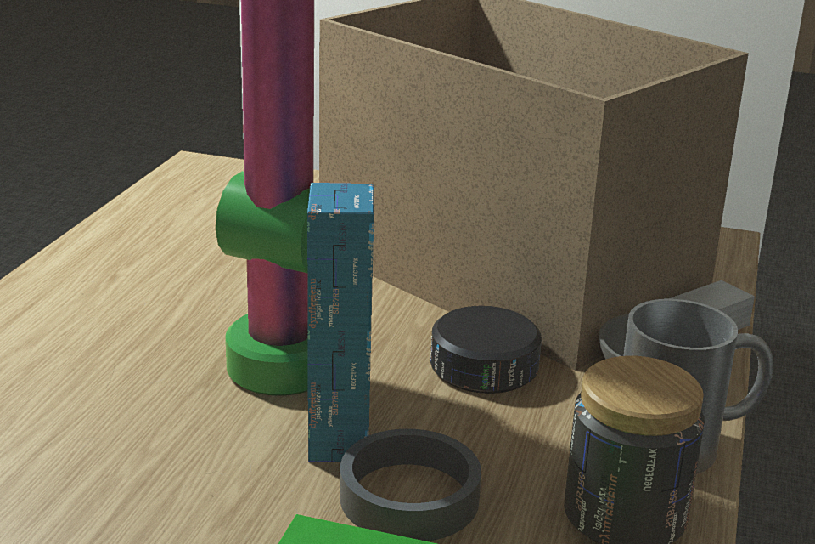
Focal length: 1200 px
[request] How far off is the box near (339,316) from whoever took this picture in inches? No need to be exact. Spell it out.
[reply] Thirty inches
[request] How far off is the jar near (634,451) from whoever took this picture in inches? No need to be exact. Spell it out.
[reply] Twenty-eight inches
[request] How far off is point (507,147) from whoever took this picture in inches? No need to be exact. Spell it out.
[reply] Thirty-seven inches
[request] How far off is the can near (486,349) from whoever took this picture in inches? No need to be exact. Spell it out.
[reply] Thirty-five inches
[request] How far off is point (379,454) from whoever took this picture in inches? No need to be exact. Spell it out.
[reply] Thirty-two inches
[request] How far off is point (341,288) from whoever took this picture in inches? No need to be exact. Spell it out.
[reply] Thirty inches
